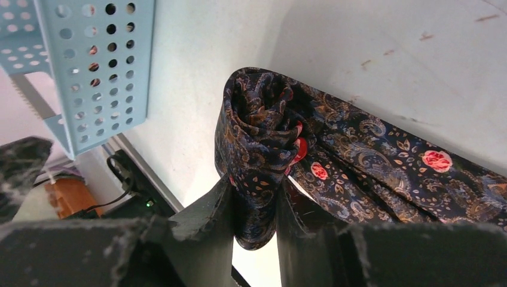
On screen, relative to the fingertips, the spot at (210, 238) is lower.
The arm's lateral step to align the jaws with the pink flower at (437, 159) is 0.088 m right.
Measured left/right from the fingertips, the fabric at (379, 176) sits 0.069 m right.
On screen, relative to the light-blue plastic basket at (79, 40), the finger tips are lower.
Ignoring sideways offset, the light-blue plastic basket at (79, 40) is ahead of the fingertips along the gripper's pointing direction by 0.089 m.
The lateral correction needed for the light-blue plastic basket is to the left.
